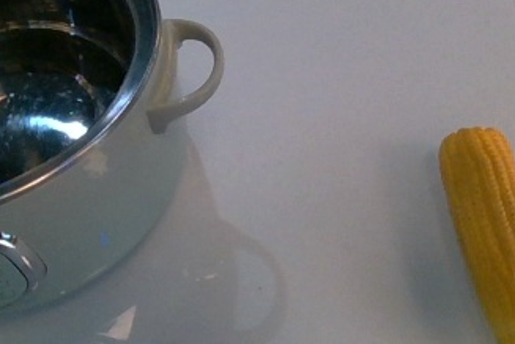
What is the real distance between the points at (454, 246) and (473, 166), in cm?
5.8
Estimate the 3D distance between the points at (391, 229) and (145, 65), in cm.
22.8
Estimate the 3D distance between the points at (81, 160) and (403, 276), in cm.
24.8
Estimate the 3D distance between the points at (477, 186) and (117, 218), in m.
0.237
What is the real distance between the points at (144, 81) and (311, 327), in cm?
19.5
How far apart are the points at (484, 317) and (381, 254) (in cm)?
8.3
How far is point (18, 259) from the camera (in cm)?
33.1
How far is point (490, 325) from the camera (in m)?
0.383
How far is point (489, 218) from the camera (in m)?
0.402
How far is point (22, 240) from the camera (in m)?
0.330
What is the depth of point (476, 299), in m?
0.400
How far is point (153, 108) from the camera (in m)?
0.355
